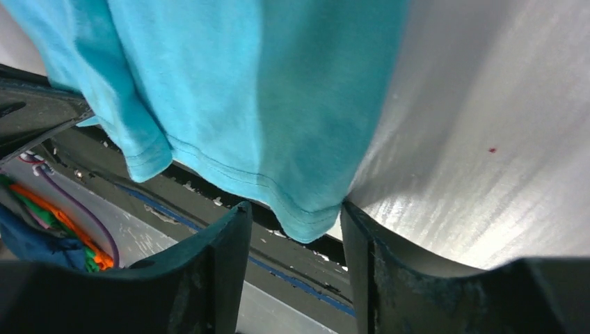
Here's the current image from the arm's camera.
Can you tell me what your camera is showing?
Two black gripper fingers are next to the hemmed edge of a turquoise cloth item lying partly on a pale surface, with some colourful items at the lower left.
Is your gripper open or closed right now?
My gripper is partly open, with a gap between its two black fingertips.
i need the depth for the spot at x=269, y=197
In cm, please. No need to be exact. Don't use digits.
sixteen centimetres
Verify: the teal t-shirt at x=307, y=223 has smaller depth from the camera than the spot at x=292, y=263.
yes
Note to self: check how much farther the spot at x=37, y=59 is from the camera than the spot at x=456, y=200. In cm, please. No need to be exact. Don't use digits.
nine centimetres
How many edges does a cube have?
Twelve edges
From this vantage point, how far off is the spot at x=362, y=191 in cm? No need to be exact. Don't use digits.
fourteen centimetres
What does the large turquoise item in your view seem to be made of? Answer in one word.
Fabric
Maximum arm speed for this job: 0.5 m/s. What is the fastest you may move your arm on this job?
I may move my arm at up to 0.5 m/s.
